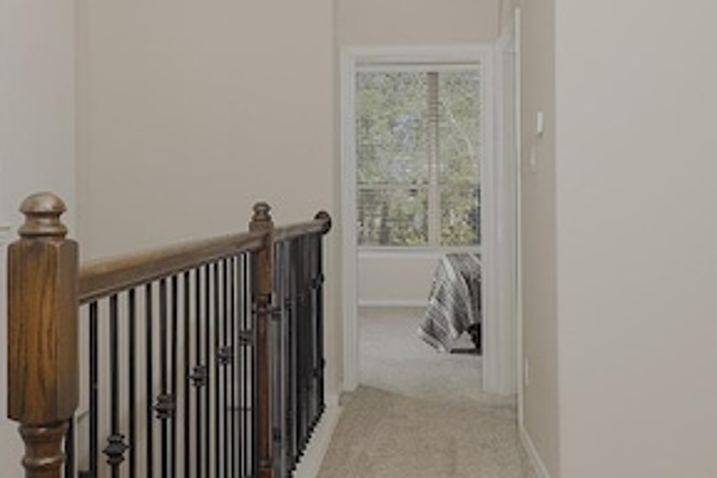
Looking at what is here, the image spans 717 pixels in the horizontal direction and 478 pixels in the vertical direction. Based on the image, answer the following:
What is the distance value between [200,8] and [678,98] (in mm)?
2769

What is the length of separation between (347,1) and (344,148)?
0.84 meters

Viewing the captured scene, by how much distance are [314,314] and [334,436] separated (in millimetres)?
560

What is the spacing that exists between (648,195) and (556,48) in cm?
58

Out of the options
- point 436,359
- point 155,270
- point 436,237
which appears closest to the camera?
point 155,270

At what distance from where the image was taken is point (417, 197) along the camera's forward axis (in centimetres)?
825

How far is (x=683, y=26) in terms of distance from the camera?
2.61 m

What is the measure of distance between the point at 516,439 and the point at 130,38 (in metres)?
2.92

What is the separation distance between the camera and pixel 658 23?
103 inches

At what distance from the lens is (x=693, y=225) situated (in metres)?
2.63

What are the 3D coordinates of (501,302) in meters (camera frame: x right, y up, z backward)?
(0.80, -0.35, -4.51)

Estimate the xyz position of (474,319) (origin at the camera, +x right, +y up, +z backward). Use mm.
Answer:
(839, -576, -5828)

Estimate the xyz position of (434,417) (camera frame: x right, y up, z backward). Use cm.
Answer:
(39, -88, -408)

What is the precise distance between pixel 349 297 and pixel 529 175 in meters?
1.57

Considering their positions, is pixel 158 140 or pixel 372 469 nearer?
pixel 372 469

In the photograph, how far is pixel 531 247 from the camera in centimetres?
343

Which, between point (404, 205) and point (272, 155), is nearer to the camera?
point (272, 155)

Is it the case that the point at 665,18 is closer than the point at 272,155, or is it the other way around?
the point at 665,18

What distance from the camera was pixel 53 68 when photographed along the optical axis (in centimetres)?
353

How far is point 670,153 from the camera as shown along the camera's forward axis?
8.63 feet

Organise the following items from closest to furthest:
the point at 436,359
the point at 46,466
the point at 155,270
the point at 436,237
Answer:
1. the point at 46,466
2. the point at 155,270
3. the point at 436,359
4. the point at 436,237

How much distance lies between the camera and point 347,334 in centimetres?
469

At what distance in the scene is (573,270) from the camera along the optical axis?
2.71 meters
